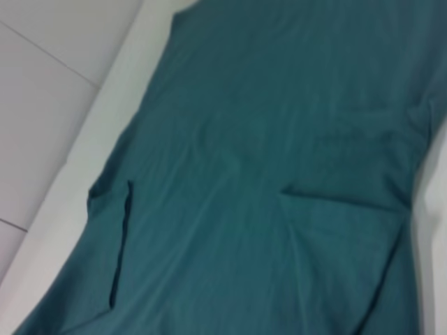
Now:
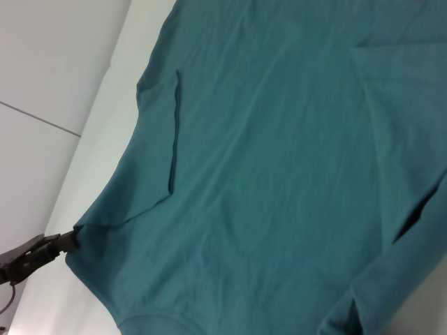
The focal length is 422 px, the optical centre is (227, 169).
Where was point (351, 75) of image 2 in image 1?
[280, 215]
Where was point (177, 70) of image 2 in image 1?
[129, 181]
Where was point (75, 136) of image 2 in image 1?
[22, 231]
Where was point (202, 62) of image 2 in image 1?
[153, 176]
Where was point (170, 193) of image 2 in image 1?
[111, 307]
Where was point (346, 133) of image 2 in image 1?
[275, 270]
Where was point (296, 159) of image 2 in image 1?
[231, 289]
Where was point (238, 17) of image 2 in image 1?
[188, 140]
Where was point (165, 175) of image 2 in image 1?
[108, 288]
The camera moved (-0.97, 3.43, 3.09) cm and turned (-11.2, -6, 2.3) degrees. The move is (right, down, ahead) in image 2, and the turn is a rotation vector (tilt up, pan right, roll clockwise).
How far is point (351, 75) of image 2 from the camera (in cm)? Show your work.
Match in image 1: (280, 215)
Lens distortion: small
Without the rotation = (280, 215) rotated by (11.2, 6, -2.3) degrees = (326, 129)
Disparity in y = 129 − 75 = 54 px
Pixels from centre = 129 − 169 = -40 px
Depth = (focal length × move down − pixels from centre × move ahead) / disparity = (422 × 3.43 − (-40) × 3.09) / 54 = (1447.46 − (-123.6)) / 54 = 1571.06 / 54 = 29.1 cm
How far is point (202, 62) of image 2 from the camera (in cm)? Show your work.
Match in image 1: (153, 176)
Lens distortion: small
Without the rotation = (153, 176) rotated by (11.2, 6, -2.3) degrees = (196, 95)
Disparity in y = 95 − 62 = 33 px
Pixels from centre = 95 − 169 = -74 px
Depth = (focal length × move down − pixels from centre × move ahead) / disparity = (422 × 3.43 − (-74) × 3.09) / 33 = (1447.46 − (-228.66)) / 33 = 1676.12 / 33 = 50.8 cm
